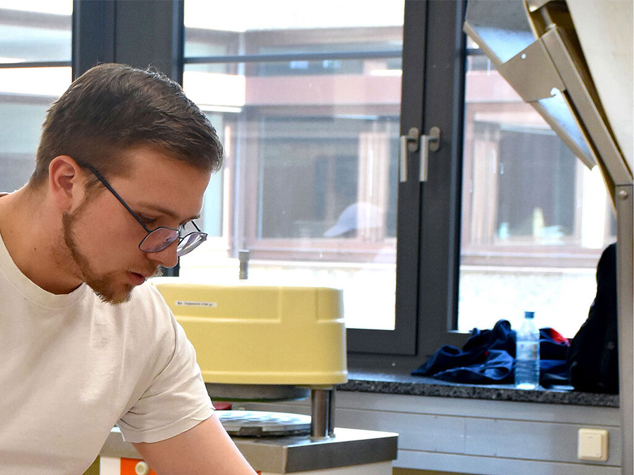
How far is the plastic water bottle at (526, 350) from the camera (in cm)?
635.5
